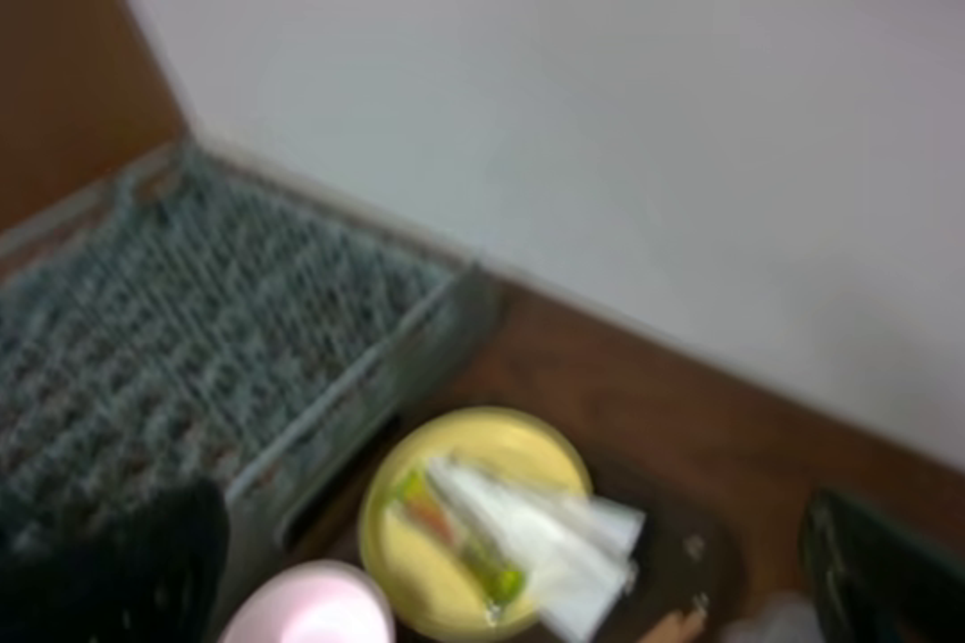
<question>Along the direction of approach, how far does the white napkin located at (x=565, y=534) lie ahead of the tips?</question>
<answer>Estimated 25.9 cm.</answer>
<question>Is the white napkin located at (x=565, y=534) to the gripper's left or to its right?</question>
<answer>Right for the white napkin located at (x=565, y=534).</answer>
